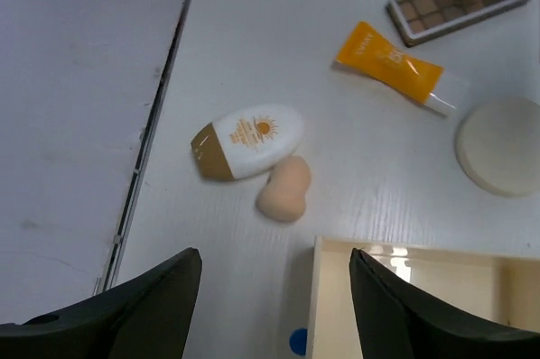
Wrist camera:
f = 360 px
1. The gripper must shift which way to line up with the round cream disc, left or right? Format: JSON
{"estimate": "right"}
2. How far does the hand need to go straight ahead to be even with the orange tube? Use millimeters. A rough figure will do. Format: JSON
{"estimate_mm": 212}
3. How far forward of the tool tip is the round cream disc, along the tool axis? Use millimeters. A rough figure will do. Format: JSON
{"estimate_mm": 162}
